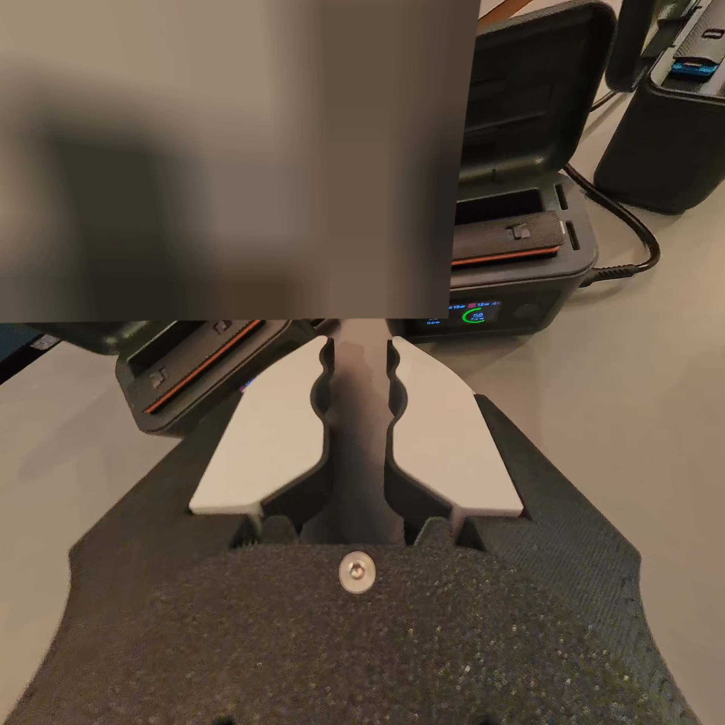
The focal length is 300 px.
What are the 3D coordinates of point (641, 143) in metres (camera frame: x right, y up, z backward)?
(0.120, 0.094, -0.131)

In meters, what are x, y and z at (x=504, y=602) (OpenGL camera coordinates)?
(0.021, -0.036, -0.046)

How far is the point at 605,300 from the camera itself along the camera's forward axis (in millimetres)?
142

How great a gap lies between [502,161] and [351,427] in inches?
5.04

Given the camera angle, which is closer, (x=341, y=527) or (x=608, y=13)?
(x=608, y=13)

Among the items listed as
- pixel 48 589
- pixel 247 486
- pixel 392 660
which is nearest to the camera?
pixel 392 660

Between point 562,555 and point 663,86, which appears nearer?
point 562,555

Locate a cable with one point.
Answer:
(643, 231)

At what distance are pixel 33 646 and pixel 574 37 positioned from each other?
1.040 feet

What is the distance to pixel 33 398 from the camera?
7.86 inches

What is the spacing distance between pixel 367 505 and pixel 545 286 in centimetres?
11.2

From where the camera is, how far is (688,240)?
0.143 m

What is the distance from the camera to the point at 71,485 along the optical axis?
0.559ft

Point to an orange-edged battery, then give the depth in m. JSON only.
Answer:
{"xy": [506, 241], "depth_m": 0.102}

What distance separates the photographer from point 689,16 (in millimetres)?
124

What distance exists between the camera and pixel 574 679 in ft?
0.129

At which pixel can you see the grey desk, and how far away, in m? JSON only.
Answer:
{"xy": [588, 431], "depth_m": 0.125}

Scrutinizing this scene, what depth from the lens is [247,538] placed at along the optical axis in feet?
0.204

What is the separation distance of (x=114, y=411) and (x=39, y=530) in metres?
0.070

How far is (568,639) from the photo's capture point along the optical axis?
0.043 metres
